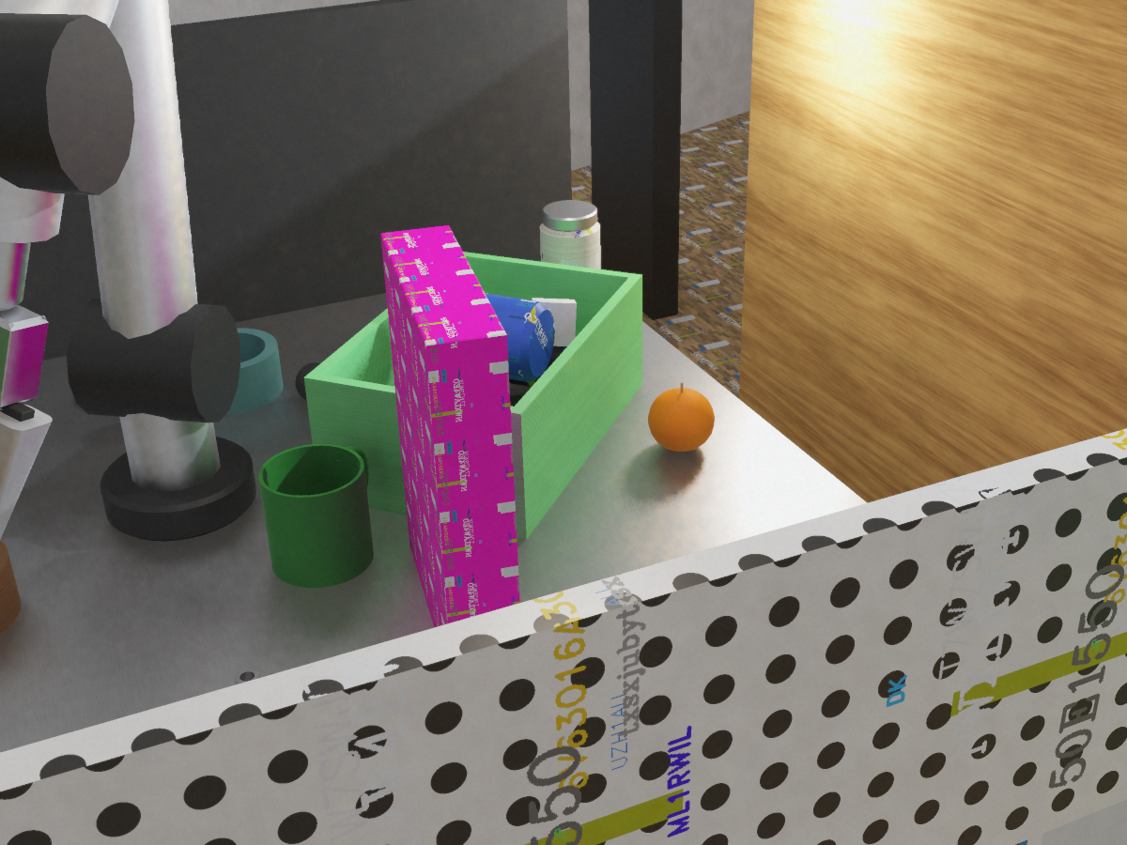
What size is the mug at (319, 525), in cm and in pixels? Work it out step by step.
True size ≈ 11.9 cm
Edges: (310, 445), (327, 586)
Apparent size = √((327 - 310)² + (586 - 445)²) = 142 px
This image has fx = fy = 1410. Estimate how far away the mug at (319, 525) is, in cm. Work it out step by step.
Distance from the camera = focal length · true size / apparent size = 1410 · 11.9 / 142 = 118.2 cm
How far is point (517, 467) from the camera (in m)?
1.16
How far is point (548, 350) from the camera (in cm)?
129.2
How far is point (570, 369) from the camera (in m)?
1.22
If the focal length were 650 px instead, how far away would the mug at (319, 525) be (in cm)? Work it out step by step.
Distance from the camera = focal length · true size / apparent size = 650 · 11.9 / 142 = 54.5 cm
